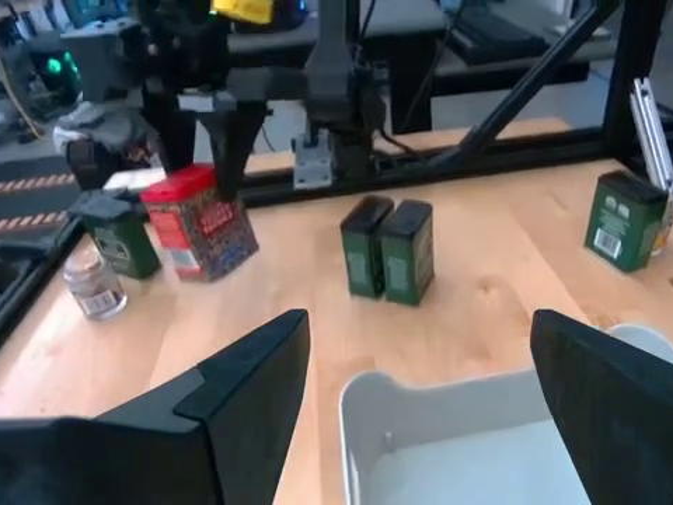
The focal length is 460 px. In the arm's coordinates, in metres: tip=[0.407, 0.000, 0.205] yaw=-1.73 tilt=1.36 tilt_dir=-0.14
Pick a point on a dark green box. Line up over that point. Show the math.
Dark green box: pixel (628, 201)
Going straight down, the gripper lands: below the image
Gap right in the image ~ 0.201 m
Gap up in the image ~ 0.286 m
Image right, in the arm's axes = (cos(yaw), sin(yaw)) = (cos(-1.73), sin(-1.73)) = (-0.159, -0.987)
Image up, in the arm's axes = (-sin(yaw), cos(yaw)) = (0.987, -0.159)
Move = gap right * image right + gap up * image up = 0.201 * (-0.159, -0.987) + 0.286 * (0.987, -0.159) = (0.250, -0.244) m
Goal = tip + move = (0.407, 0.000) + (0.250, -0.244) = (0.657, -0.244) m
Distance to move = sqrt(0.250**2 + (-0.244)**2) = 0.349 m
Lined up before the move (within 0.02 m)? 0.349 >= 0.02, so no
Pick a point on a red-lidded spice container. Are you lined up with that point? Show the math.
Red-lidded spice container: pixel (201, 223)
Going straight down, the gripper lands: below the image
Gap right in the image ~ -0.152 m
Gap up in the image ~ 0.219 m
Image right, in the arm's axes = (cos(yaw), sin(yaw)) = (cos(-1.73), sin(-1.73)) = (-0.159, -0.987)
Image up, in the arm's axes = (-sin(yaw), cos(yaw)) = (0.987, -0.159)
Move = gap right * image right + gap up * image up = -0.152 * (-0.159, -0.987) + 0.219 * (0.987, -0.159) = (0.240, 0.115) m
Goal = tip + move = (0.407, 0.000) + (0.240, 0.115) = (0.647, 0.115) m
Distance to move = sqrt(0.240**2 + 0.115**2) = 0.266 m
Lined up (within 0.02 m)? 0.266 >= 0.02, so no
